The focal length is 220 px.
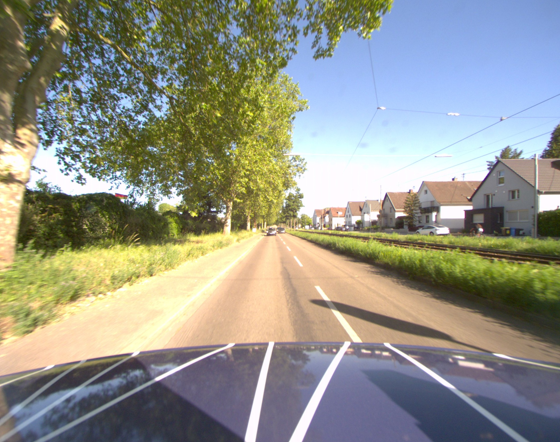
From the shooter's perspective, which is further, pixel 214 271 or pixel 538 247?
pixel 538 247

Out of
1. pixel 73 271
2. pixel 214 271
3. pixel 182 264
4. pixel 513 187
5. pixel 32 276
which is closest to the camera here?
pixel 32 276

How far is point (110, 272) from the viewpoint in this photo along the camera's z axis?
5.09m

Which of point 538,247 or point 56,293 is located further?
point 538,247

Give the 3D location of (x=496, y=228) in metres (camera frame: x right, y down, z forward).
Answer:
(28.41, 1.05, 30.64)

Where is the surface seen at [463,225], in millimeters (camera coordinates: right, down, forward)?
(33039, 1003, 41859)

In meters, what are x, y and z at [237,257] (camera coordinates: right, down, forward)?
(-2.29, 1.95, 11.75)

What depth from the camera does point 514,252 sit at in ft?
41.1

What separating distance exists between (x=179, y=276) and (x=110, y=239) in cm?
993

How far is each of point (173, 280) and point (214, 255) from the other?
19.3 ft

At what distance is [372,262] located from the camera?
9.18 m

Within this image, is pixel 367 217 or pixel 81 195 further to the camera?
pixel 367 217

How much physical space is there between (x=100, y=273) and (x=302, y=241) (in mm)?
19913

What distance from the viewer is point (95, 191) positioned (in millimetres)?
13008

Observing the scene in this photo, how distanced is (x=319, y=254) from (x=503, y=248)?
10.6 m

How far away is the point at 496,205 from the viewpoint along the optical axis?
31.8 m

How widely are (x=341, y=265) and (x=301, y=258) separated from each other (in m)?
2.82

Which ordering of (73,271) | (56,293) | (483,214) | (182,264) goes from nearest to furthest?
(56,293)
(73,271)
(182,264)
(483,214)

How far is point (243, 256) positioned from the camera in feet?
40.8

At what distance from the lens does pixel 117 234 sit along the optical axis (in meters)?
14.2

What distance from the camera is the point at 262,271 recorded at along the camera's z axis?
8363mm

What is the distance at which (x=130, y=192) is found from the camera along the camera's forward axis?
21.0 meters

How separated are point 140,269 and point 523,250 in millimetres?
18069
